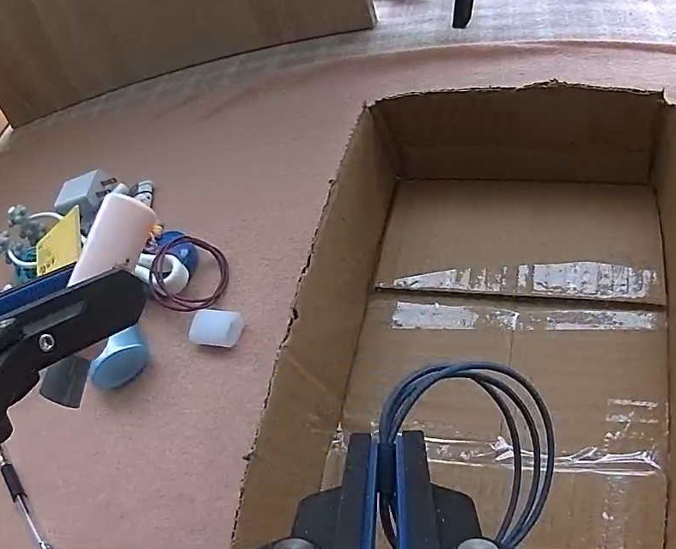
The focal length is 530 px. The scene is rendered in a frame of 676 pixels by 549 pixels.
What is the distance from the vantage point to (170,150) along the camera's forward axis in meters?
0.439

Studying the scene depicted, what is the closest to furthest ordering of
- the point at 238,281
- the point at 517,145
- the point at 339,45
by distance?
1. the point at 517,145
2. the point at 238,281
3. the point at 339,45

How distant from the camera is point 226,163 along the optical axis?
39.7cm

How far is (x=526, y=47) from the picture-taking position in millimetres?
358

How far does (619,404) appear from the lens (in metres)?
0.206

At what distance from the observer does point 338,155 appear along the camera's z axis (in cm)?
35.8

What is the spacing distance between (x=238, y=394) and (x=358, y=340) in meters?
0.074

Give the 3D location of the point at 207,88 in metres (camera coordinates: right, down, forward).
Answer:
(-0.127, -0.178, 0.477)

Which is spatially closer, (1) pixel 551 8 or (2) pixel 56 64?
(1) pixel 551 8

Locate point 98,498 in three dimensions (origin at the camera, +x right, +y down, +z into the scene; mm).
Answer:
(-148, 131, 276)

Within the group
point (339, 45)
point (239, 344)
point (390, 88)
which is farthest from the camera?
point (339, 45)

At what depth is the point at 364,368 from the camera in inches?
10.20

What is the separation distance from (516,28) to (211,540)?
1.387 ft

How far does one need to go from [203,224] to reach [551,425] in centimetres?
26.5

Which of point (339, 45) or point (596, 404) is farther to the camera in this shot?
point (339, 45)

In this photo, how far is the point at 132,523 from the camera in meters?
0.260

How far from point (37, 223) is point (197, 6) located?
25.6 cm

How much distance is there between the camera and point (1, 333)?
0.378 feet

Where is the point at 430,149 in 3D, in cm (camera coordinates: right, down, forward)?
(5.2, -7.2, 29.2)

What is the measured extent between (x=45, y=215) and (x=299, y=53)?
0.268m

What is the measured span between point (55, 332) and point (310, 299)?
0.384ft

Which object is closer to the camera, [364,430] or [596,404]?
[596,404]

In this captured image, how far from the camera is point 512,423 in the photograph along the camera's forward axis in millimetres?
214
